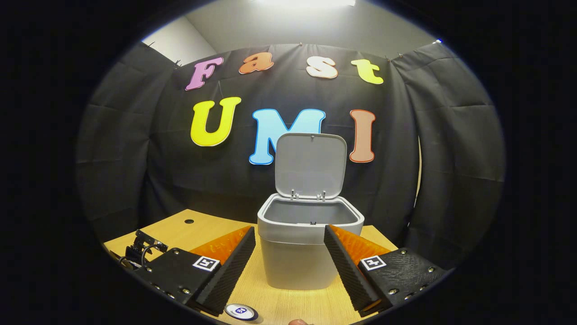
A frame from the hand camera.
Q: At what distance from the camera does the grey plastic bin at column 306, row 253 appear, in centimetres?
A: Maybe 21.0 cm.
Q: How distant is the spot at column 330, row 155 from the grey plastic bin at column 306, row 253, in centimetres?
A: The distance is about 27.1 cm.
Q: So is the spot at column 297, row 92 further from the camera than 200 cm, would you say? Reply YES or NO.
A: NO.
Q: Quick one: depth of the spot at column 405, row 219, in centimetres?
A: Roughly 61.7 cm.
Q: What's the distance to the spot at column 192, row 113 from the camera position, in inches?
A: 24.4 in, roughly.
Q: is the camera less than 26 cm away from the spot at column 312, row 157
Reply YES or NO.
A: NO.
